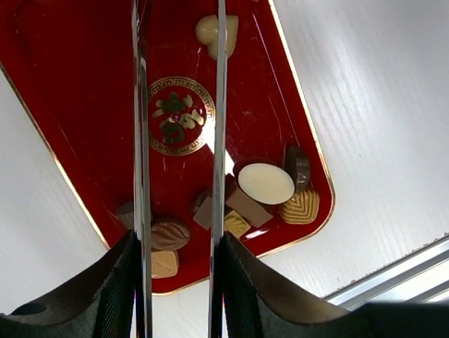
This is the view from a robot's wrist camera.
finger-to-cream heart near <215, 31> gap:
15 centimetres.
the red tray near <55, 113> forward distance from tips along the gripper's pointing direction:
12 centimetres.
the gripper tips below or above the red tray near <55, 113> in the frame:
Below.
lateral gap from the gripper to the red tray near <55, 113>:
9 centimetres to the left.
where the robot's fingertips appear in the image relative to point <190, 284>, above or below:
Above.
